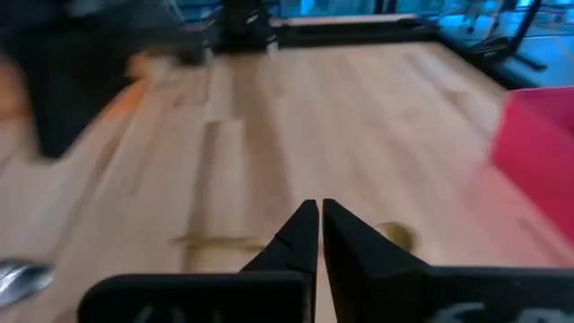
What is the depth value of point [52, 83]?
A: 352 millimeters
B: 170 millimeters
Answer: B
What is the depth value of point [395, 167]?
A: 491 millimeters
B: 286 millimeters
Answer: B
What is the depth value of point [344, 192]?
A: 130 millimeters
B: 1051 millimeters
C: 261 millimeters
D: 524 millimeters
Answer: C
